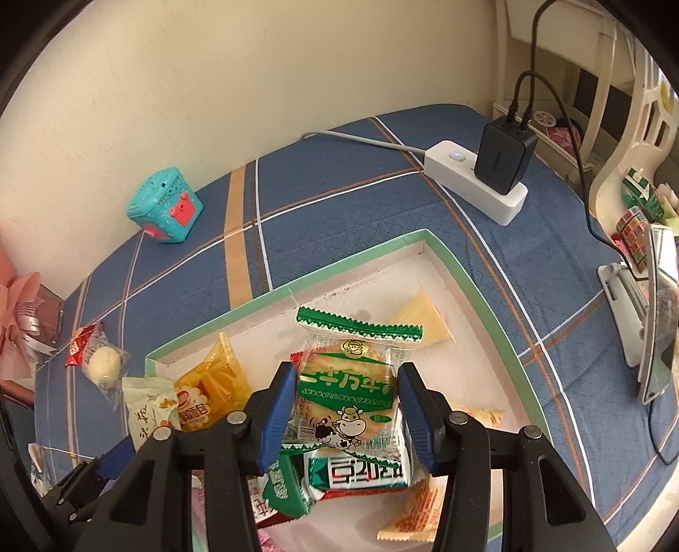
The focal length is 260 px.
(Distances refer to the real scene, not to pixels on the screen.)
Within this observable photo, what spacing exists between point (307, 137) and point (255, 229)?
7.71 inches

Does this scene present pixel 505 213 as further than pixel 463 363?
Yes

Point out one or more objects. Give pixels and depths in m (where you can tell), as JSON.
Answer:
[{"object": "green-and-white wrapper", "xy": [360, 471], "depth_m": 0.124}, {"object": "green-and-clear cracker packet", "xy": [356, 382]}]

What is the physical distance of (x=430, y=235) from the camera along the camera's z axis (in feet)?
0.64

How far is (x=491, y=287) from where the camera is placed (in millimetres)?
197

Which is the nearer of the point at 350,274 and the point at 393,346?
the point at 393,346

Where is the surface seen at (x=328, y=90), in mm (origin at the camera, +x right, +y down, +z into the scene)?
(-23, -308, 296)

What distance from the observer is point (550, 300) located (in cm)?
18.0

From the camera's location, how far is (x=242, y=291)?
9.51 inches

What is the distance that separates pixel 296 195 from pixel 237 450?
0.28 m

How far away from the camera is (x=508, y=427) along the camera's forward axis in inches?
5.76

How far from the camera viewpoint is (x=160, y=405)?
0.463ft

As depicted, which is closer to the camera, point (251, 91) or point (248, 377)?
point (248, 377)

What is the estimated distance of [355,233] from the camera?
9.63 inches

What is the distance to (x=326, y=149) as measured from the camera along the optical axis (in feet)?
1.05

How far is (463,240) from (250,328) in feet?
0.69

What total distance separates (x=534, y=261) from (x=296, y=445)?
0.25 meters

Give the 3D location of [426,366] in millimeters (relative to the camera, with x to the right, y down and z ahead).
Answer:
(61, 50, 181)
